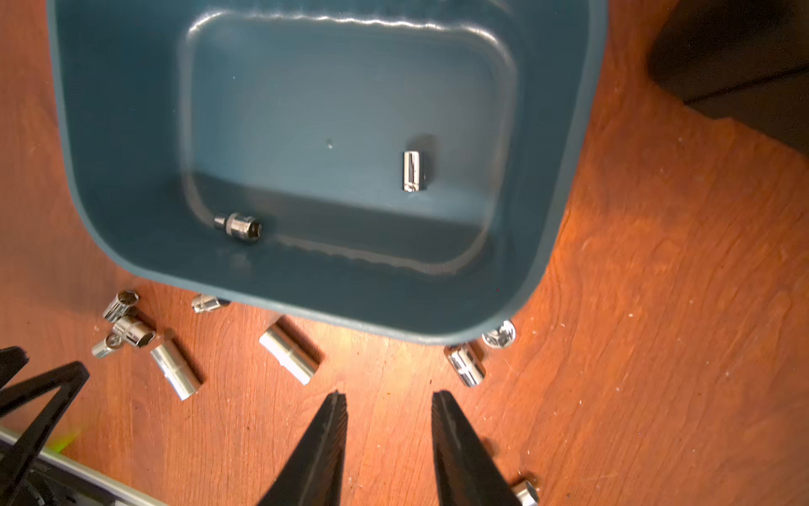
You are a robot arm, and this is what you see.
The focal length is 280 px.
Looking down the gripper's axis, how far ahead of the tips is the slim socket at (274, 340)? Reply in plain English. It's 96 mm.
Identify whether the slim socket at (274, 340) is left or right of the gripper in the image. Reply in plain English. Left, that's it.
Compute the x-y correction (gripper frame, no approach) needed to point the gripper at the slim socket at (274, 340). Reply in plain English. It's 90 mm to the left and 61 mm down.
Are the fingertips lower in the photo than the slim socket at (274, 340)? Yes.
